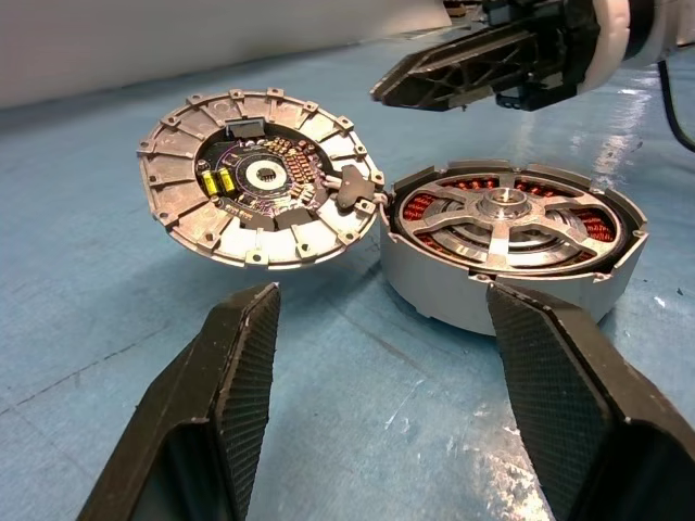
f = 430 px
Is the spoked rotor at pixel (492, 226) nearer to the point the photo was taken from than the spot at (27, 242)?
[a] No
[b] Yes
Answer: b
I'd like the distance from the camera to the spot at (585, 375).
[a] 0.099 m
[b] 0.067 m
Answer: b
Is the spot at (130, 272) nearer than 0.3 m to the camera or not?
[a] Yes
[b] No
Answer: a
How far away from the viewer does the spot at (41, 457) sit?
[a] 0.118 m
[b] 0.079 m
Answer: a
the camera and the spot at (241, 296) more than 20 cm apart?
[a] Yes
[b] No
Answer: b
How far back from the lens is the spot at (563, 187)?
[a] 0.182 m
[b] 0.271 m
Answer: a
